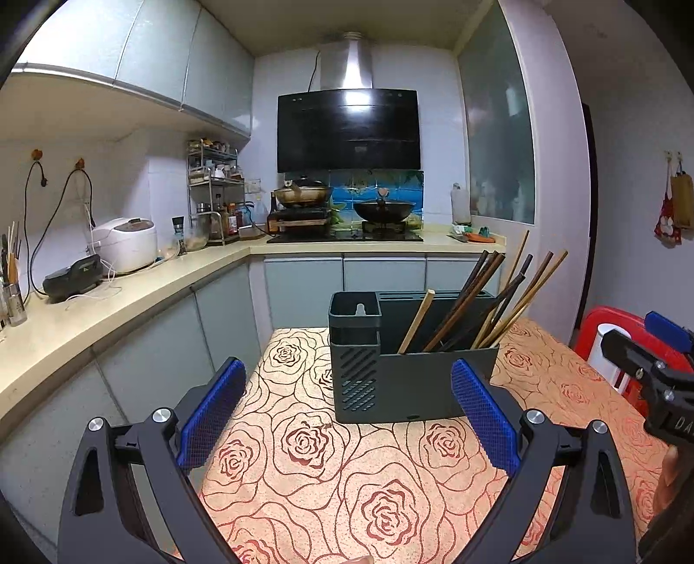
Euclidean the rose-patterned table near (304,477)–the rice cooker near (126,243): 969 mm
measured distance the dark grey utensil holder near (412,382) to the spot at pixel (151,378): 640 mm
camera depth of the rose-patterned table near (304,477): 243 mm
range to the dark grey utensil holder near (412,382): 303 mm
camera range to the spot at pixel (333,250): 1134 mm
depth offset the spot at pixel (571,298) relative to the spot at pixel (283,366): 381 mm
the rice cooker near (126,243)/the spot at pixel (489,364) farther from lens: the rice cooker near (126,243)
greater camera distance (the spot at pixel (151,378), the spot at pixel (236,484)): the spot at pixel (151,378)
